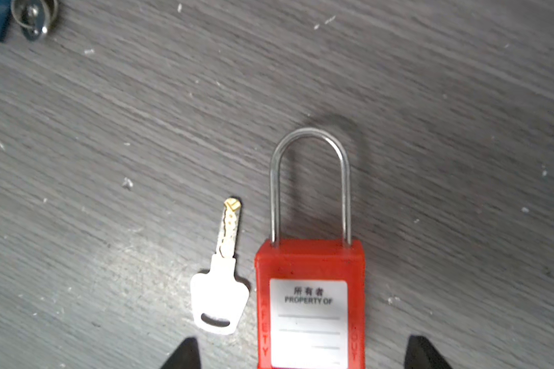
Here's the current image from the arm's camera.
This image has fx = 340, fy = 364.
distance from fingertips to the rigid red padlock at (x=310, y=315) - 2.5cm
